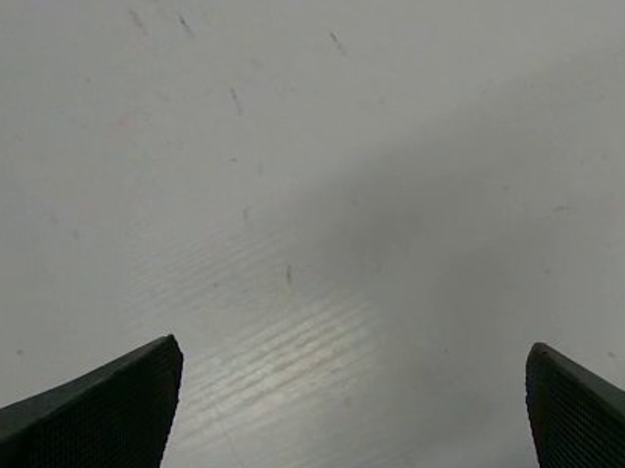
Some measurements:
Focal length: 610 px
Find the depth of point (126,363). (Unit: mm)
128 mm.

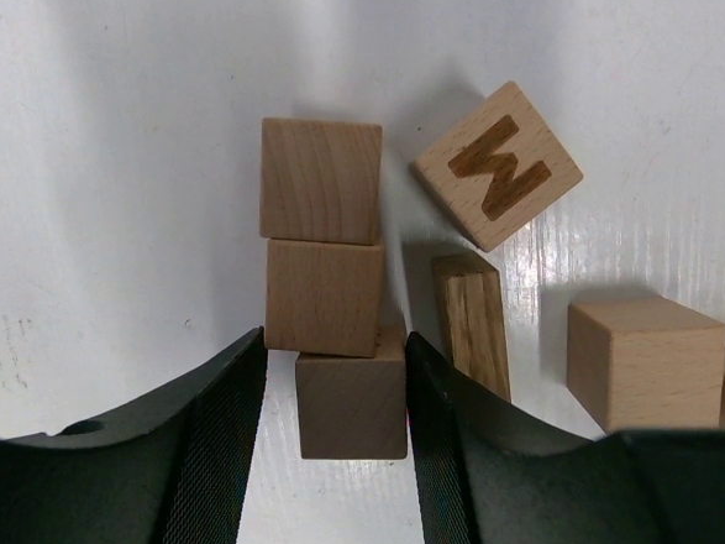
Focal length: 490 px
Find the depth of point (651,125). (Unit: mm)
142 mm.

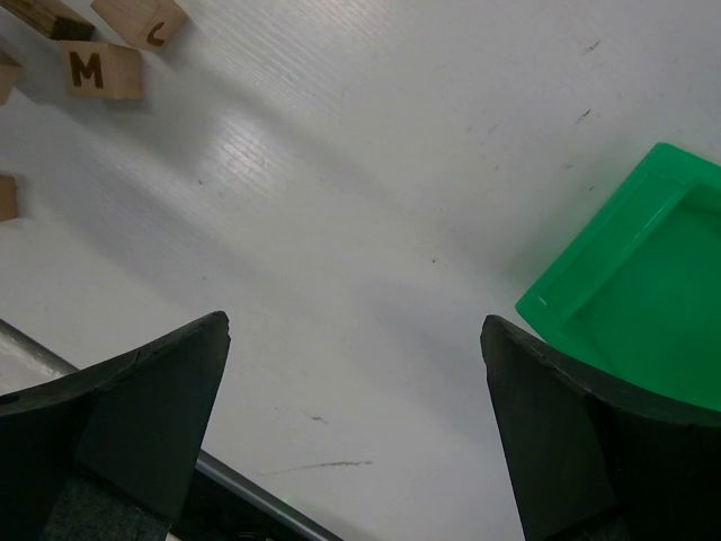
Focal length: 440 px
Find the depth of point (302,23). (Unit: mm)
255 mm.

